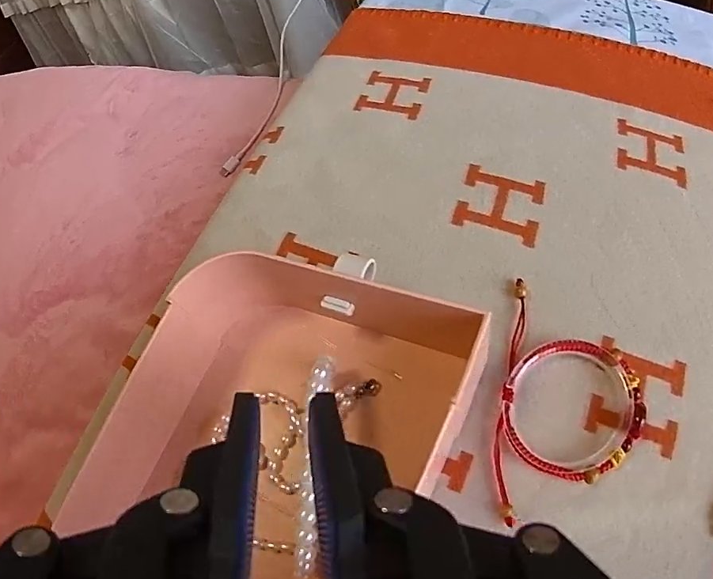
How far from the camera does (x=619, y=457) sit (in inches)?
6.73

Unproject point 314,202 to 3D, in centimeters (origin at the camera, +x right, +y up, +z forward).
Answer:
(-2.4, 5.0, 27.8)

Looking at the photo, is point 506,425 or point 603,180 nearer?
point 506,425

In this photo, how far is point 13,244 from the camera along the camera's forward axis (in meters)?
0.551

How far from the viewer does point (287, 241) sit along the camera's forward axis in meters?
0.268

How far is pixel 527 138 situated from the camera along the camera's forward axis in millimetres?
268

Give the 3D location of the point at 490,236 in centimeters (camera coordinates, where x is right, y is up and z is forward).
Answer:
(6.9, 2.6, 24.1)

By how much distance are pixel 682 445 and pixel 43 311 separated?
58.7 centimetres

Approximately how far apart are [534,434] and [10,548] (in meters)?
0.188

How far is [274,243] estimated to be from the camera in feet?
0.883

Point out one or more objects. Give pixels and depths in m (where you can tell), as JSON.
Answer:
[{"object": "clear bangle", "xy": [574, 409]}, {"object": "thick pearl strand", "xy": [320, 369]}, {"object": "box", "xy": [407, 322], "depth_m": 0.200}]

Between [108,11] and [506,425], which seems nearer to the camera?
[506,425]

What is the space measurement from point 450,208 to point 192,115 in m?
0.454

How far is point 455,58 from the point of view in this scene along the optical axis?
0.318 metres

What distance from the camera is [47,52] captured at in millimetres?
1571

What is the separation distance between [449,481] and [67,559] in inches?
6.17

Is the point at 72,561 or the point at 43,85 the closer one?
the point at 72,561

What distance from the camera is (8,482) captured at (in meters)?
0.363
